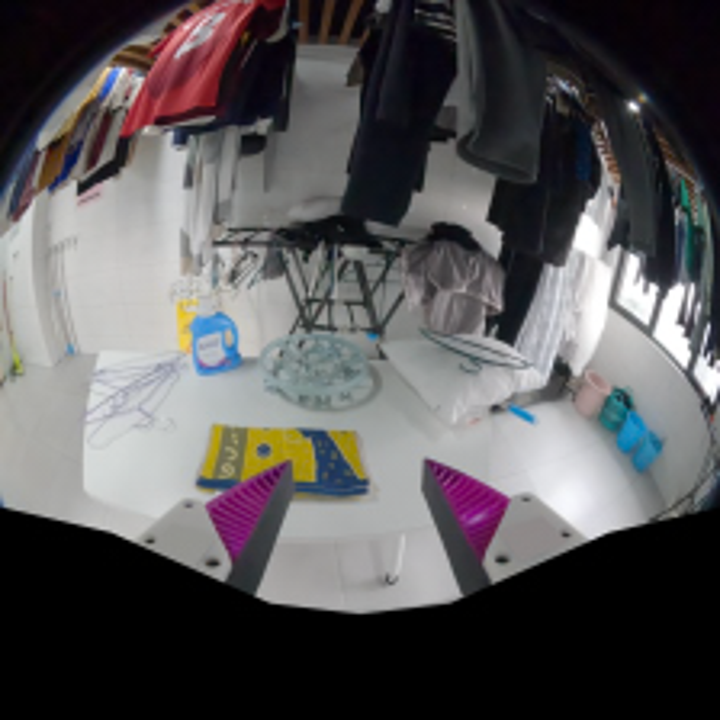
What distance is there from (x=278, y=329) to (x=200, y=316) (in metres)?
1.33

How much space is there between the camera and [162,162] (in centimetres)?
110.2

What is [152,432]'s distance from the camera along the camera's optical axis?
532mm

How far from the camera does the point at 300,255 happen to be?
164.7cm

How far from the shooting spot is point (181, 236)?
0.97m

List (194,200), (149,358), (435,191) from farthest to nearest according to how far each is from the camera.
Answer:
(435,191) → (194,200) → (149,358)

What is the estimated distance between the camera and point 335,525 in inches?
17.67

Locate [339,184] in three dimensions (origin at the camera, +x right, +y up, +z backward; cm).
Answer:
(-13.2, 107.8, -150.1)

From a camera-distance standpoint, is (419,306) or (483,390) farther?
(419,306)

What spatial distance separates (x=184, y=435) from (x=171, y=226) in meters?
1.60

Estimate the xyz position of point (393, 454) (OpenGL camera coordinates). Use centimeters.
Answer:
(7.7, -22.2, -62.4)

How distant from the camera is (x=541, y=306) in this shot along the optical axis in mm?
1544

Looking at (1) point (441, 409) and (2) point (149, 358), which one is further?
(2) point (149, 358)

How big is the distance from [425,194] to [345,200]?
1.46 metres

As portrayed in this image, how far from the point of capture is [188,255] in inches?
40.18

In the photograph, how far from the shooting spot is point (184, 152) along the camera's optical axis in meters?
1.12

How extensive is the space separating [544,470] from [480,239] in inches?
70.18

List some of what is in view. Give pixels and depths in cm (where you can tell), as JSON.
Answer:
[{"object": "white table", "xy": [130, 451], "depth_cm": 45.8}, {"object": "drying rack", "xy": [339, 284]}, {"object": "yellow patterned towel", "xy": [290, 458]}, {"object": "round wire stand", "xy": [323, 374]}]
